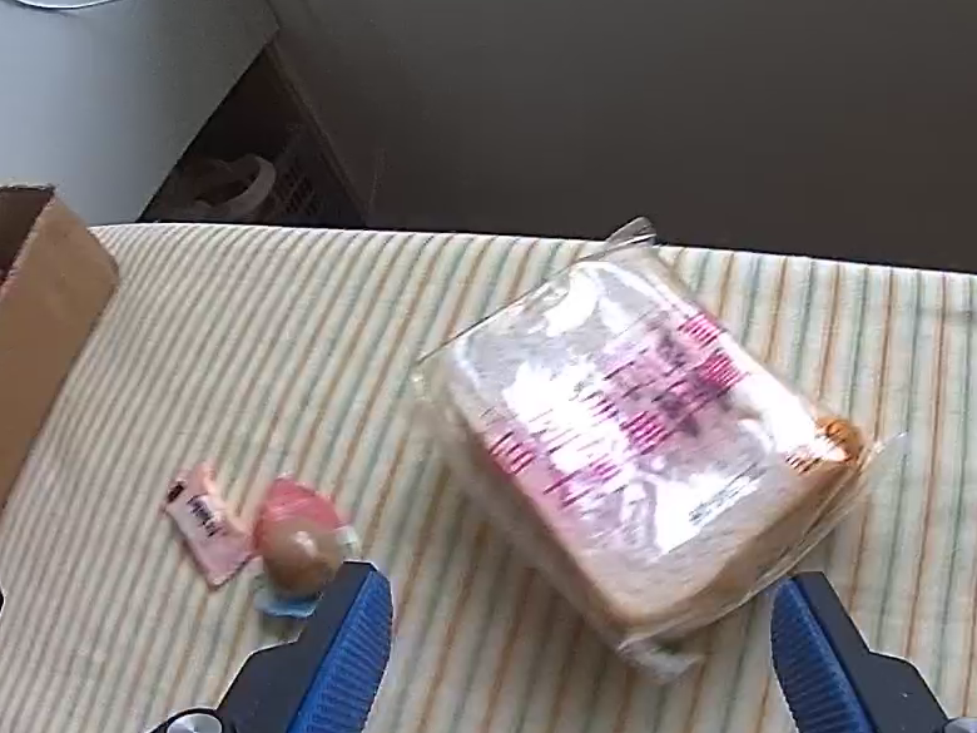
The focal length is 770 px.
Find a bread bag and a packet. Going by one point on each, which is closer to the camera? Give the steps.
Bread bag: pixel (643, 434), depth: about 19.3 cm
Packet: pixel (209, 525), depth: about 24.7 cm
Depths: 19.3 < 24.7
Closer: bread bag
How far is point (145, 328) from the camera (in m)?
0.311
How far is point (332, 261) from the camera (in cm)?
30.7
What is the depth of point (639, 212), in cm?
79.5
